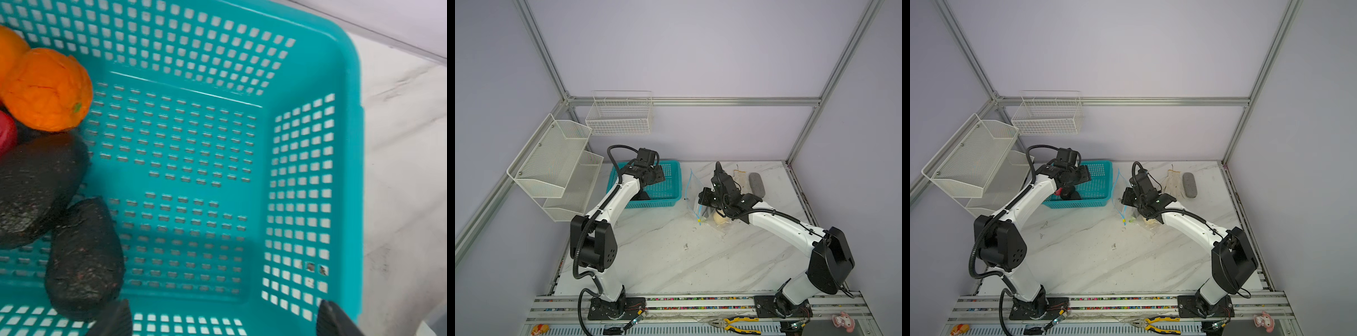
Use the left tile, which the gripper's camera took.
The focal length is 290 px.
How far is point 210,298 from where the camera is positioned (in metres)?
0.277

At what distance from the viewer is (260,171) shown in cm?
30.5

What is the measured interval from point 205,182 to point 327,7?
0.267 metres

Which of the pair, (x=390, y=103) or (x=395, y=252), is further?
(x=390, y=103)

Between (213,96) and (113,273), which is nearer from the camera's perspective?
(113,273)

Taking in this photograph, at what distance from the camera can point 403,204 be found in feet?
1.142

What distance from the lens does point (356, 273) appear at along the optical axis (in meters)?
0.203

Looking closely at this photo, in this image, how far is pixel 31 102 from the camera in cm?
21.4

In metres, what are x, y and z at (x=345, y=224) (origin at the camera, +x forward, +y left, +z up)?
(0.206, -0.085, -0.037)

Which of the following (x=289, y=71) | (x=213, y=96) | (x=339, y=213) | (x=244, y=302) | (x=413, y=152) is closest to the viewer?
(x=339, y=213)

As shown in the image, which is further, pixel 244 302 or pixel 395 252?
pixel 395 252

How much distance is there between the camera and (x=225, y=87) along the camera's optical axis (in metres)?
0.294

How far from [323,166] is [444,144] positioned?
0.831 ft

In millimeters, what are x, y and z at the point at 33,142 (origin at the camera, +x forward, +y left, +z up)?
(220, 142, 18)

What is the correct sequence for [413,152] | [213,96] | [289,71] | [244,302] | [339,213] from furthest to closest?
1. [413,152]
2. [213,96]
3. [244,302]
4. [289,71]
5. [339,213]

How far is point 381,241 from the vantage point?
33.3 centimetres

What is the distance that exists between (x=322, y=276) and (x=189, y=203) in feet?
0.431

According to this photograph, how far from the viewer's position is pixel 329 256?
21.3 centimetres

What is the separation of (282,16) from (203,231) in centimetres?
18.7

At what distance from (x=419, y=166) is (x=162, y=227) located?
31.6 centimetres

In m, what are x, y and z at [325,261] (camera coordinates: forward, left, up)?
(0.216, -0.074, -0.063)

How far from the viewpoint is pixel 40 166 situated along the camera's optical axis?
0.693 feet

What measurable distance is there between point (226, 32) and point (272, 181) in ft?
0.447
